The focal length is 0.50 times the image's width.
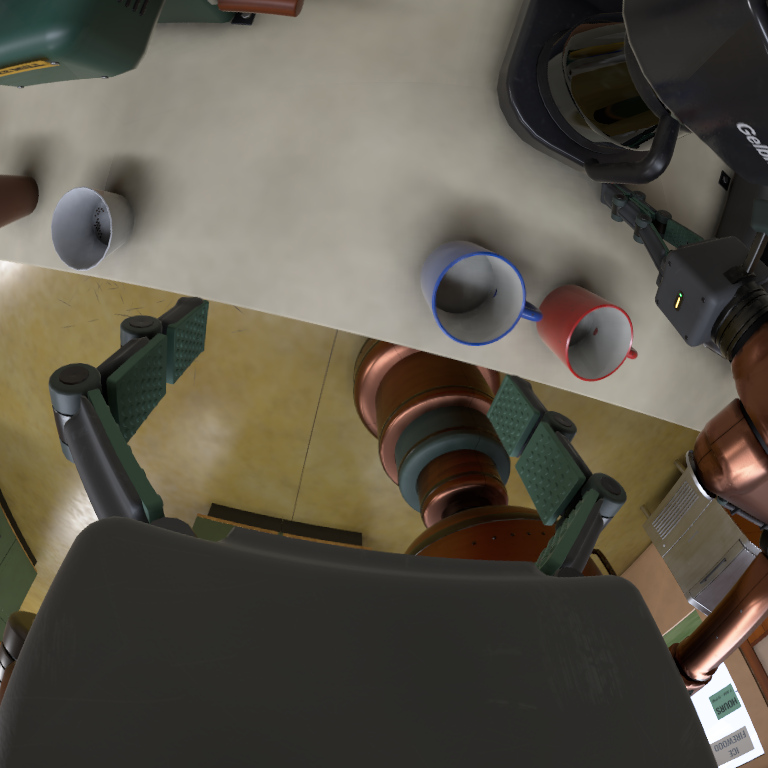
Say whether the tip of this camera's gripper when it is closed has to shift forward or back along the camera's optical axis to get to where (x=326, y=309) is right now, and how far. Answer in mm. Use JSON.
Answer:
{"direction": "forward", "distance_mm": 220}

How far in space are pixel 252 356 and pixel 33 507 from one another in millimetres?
2165

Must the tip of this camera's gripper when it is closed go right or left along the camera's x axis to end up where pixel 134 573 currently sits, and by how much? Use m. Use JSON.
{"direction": "left", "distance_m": 0.016}

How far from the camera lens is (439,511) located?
82.6 cm

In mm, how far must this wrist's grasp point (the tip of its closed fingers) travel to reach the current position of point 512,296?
221

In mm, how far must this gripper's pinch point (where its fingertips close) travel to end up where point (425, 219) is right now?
240

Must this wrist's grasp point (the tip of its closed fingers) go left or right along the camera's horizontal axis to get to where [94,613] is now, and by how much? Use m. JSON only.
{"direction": "left", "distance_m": 0.018}

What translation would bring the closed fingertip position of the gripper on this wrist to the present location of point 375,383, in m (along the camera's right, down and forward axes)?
(-0.016, 0.009, 1.066)

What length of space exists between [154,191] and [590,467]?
2.079 m

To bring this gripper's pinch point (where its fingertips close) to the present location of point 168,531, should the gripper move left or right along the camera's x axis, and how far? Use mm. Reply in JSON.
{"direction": "left", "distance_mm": 16}

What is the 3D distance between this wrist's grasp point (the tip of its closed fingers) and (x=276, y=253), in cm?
24.1

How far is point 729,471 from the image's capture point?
188 millimetres

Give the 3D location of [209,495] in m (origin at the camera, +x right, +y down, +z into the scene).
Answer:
(-0.859, 0.549, 1.709)

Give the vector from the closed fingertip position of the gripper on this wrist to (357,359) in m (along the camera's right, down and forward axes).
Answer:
(-0.082, -0.076, 1.185)

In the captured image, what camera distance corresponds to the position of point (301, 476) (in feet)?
5.481

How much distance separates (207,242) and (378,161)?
187mm

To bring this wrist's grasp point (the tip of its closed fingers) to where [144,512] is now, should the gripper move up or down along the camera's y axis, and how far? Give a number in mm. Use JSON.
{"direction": "down", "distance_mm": 35}

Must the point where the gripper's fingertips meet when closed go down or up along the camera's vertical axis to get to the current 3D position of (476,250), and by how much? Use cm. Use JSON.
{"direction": "up", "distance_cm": 9.9}

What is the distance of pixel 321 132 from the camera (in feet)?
0.992

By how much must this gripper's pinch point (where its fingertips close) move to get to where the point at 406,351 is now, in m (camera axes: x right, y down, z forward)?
(0.081, -0.090, 1.018)
